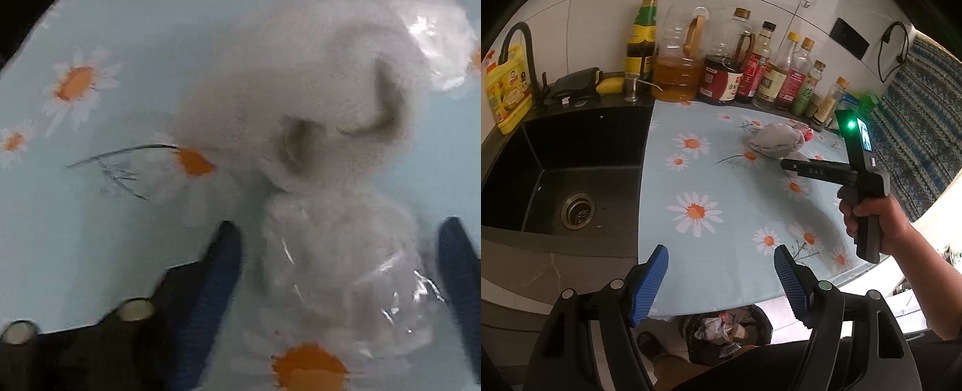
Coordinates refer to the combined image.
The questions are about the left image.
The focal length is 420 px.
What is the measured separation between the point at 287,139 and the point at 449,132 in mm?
85

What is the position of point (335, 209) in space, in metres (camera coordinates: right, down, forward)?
(0.023, 0.004, 0.101)

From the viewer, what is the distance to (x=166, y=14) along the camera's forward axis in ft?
0.748

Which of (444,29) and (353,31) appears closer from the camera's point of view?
(353,31)

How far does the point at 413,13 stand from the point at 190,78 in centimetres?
11.0

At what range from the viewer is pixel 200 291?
97 mm

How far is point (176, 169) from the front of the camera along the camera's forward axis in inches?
6.91

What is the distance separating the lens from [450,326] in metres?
0.117

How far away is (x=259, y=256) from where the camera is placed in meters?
0.148

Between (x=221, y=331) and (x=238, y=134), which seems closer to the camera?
(x=238, y=134)

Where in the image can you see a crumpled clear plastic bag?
[340, 260]

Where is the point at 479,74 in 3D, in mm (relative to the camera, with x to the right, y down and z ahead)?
(99, -49, 150)

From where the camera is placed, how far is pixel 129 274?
0.529 feet

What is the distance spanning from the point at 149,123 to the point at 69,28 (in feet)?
0.412

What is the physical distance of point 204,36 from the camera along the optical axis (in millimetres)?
208

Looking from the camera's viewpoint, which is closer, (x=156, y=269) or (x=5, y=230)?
(x=156, y=269)

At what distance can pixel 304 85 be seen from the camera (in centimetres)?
8.8

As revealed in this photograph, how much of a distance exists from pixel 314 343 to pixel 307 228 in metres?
0.049

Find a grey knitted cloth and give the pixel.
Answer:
[299, 90]
